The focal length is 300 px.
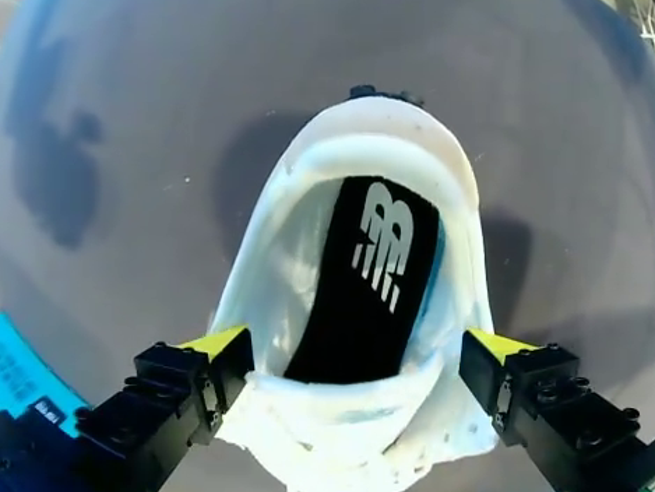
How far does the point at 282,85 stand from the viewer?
172 millimetres

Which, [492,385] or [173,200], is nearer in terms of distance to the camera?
[492,385]

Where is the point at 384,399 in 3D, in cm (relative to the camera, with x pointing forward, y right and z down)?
(10.1, 2.0, 5.9)

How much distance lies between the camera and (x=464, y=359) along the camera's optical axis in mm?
93

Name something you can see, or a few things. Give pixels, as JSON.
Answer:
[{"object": "white mesh sneaker", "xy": [278, 243]}]

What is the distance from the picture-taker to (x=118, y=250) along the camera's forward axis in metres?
0.21

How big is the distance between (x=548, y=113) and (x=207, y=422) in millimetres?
258

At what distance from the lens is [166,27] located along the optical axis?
169 mm

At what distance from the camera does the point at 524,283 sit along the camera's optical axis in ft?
0.59

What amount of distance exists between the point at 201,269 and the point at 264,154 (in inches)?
3.63

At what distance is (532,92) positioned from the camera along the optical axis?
15.4cm

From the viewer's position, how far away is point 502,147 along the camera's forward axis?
165 mm

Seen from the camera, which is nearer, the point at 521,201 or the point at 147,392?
the point at 147,392

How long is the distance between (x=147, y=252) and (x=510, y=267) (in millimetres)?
272

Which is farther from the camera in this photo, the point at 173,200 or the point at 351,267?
the point at 173,200

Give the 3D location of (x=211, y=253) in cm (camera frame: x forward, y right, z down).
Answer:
(19.7, -8.2, 0.6)

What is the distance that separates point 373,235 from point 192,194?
13.1 cm

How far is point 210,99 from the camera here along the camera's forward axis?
6.99 inches
